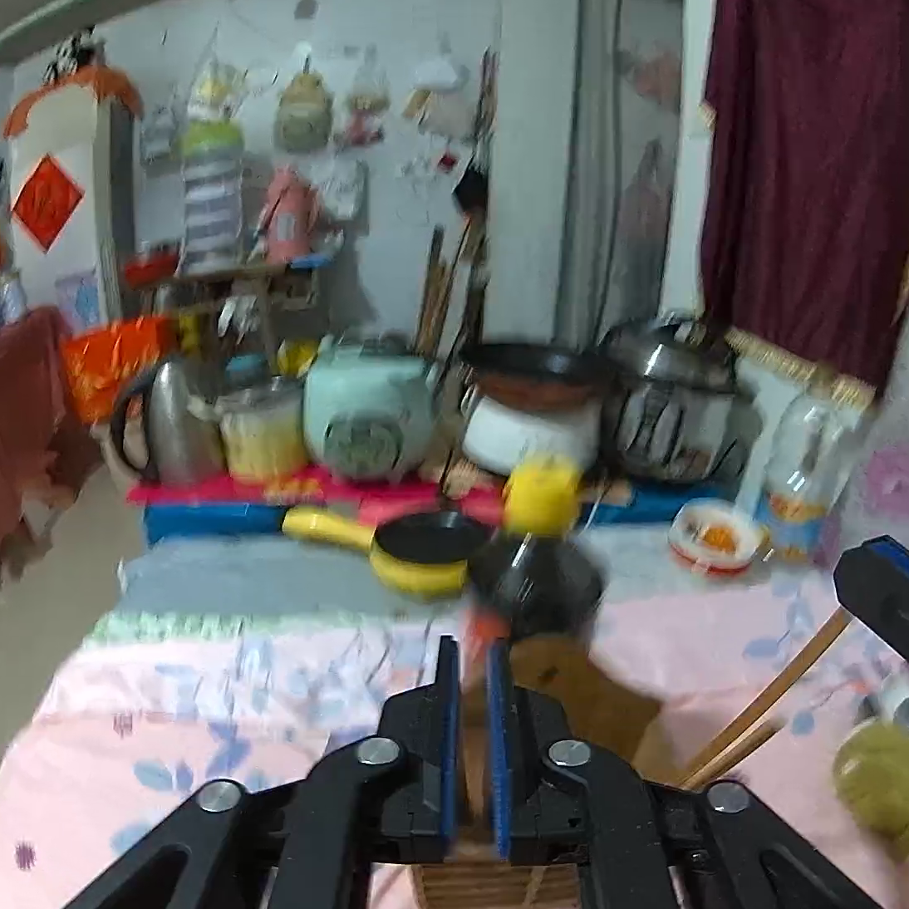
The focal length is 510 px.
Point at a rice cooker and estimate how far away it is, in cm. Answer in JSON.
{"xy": [367, 411], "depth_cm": 72.6}
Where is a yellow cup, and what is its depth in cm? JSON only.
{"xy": [538, 494], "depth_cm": 23.3}
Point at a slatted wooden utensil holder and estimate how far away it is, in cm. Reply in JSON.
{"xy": [496, 881], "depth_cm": 23.4}
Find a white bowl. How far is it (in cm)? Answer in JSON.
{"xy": [717, 537], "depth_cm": 62.2}
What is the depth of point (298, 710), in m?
0.414
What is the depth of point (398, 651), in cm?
48.4
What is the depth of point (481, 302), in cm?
203.2
